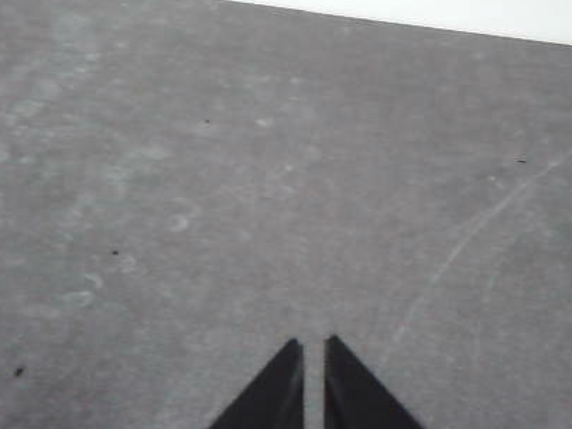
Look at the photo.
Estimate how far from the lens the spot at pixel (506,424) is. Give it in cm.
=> It's 26.1 cm away.
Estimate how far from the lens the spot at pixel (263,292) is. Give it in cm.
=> It's 31.4 cm away.
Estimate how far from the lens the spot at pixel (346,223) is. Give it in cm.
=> It's 37.0 cm away.
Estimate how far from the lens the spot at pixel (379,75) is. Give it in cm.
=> It's 57.1 cm away.
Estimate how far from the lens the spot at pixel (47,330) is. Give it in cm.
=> It's 28.0 cm away.
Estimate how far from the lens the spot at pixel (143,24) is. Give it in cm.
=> It's 61.1 cm away.
